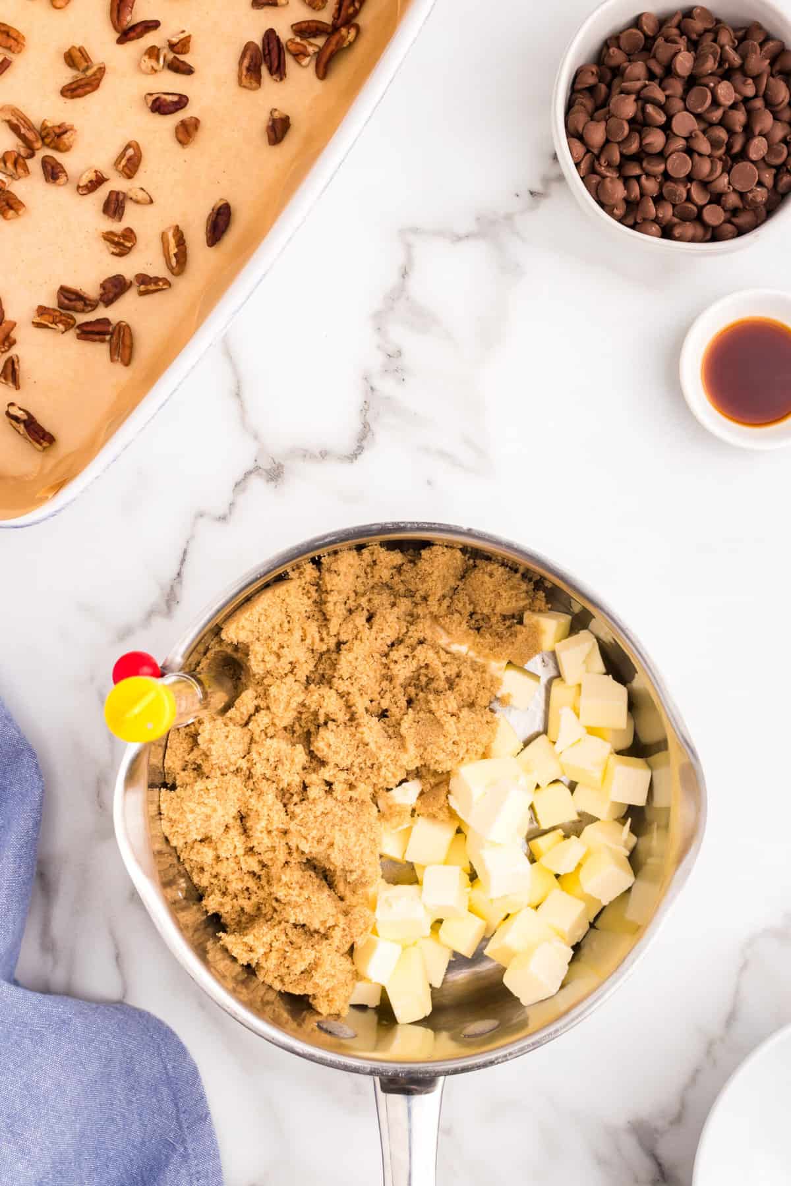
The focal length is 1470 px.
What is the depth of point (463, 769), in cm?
47.5
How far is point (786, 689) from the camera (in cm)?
51.1
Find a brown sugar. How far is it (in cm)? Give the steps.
Location: (336, 744)
Edge pixels: (229, 950), (442, 548)
Apparent size = sqrt((442 - 229)**2 + (950 - 548)**2) = 455 px
Real size ~ 14.6 cm
Distance from the camera = focal length * real size / apparent size = 1470 * 14.6 / 455 = 47.2 cm
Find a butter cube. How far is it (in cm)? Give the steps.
Location: (409, 987)
Edge pixels: (409, 948), (409, 1020)
Apparent size = 1020 - 948 = 72 px
Real size ~ 2.4 cm
Distance from the camera = focal length * real size / apparent size = 1470 * 2.4 / 72 = 49.0 cm
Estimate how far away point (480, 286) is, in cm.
50.9
